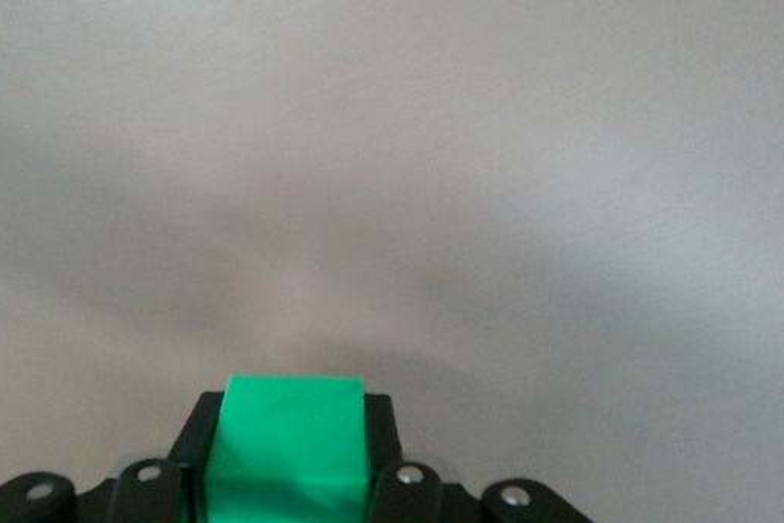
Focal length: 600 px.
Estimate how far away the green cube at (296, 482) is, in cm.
12.5
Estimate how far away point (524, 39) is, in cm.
21.6
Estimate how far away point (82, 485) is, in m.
0.241
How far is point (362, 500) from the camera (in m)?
0.126
